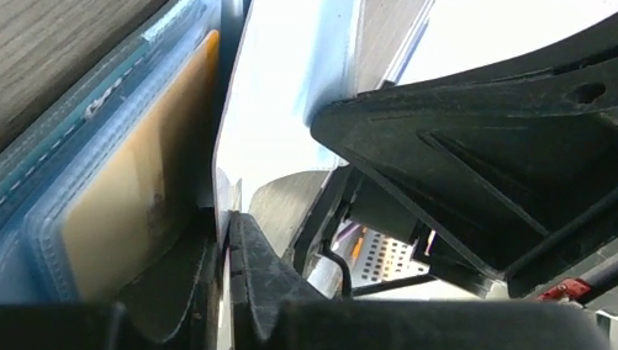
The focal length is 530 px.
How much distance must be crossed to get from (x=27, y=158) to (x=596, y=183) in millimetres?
156

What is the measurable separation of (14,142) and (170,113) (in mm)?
32

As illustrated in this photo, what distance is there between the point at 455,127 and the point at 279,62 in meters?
0.059

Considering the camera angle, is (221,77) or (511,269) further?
(511,269)

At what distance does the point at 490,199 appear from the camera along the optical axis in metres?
0.186

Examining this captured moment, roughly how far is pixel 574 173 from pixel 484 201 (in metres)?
0.028

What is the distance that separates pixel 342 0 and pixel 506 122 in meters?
0.062

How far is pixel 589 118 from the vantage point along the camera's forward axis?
0.523ft

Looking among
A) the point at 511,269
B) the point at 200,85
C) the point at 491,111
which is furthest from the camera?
the point at 511,269

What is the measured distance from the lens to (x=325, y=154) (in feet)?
0.690

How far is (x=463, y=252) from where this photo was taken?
0.626 feet

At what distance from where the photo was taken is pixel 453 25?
661 mm

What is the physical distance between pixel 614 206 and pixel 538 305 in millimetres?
144

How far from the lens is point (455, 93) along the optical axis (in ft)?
0.570

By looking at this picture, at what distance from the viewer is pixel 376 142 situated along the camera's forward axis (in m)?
0.185

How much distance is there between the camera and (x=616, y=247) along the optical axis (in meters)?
0.161

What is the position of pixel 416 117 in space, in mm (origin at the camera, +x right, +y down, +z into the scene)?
(33, -18, 174)

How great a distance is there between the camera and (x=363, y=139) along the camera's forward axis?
0.608 feet

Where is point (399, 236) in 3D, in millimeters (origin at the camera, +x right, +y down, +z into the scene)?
(65, 45, 414)

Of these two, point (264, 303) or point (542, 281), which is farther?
point (542, 281)

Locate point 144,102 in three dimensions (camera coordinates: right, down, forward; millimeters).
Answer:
(-28, -12, 86)

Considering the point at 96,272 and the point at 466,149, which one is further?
the point at 466,149

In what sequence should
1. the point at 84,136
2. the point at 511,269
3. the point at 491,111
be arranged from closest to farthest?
1. the point at 84,136
2. the point at 491,111
3. the point at 511,269
